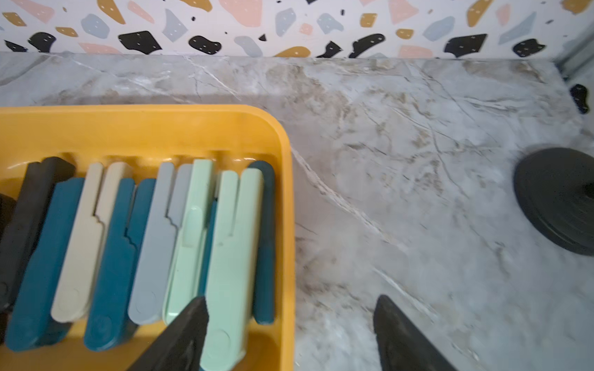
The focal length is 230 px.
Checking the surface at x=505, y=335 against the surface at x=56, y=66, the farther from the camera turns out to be the surface at x=56, y=66.
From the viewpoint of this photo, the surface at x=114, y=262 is 207 millimeters away.
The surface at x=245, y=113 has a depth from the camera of 219 millimeters.
